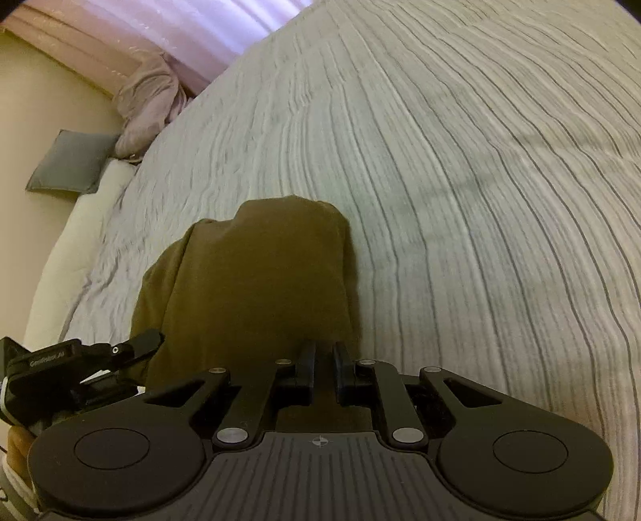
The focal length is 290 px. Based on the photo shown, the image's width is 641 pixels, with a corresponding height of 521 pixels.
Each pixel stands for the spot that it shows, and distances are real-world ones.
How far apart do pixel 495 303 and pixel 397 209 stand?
3.97 inches

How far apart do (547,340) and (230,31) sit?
5.578 feet

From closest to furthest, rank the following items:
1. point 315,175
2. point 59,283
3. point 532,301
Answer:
point 532,301 < point 315,175 < point 59,283

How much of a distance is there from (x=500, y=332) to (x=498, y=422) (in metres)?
0.11

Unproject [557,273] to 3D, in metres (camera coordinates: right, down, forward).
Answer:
(0.138, -0.003, 0.131)

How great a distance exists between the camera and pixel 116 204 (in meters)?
1.05

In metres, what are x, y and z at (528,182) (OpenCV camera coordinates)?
(0.141, -0.064, 0.156)

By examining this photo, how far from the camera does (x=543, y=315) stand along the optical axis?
0.425ft

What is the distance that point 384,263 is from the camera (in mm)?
205

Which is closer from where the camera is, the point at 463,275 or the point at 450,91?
the point at 463,275

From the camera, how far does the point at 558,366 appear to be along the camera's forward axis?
11.4 centimetres

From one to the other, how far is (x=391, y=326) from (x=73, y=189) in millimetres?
1441

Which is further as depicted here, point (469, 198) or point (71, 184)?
point (71, 184)

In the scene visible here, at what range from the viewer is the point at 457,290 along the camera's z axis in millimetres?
167

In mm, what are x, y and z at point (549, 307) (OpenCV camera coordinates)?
(129, 16, 129)

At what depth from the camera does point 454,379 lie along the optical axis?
3.18 inches

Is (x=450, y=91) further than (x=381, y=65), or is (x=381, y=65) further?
(x=381, y=65)

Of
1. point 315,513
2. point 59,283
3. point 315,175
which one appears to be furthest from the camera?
point 59,283

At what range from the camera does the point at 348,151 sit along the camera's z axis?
277 millimetres

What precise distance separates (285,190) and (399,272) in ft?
0.57

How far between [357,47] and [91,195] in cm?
121.7

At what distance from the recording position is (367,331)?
0.636ft

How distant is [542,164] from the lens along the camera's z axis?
0.497ft
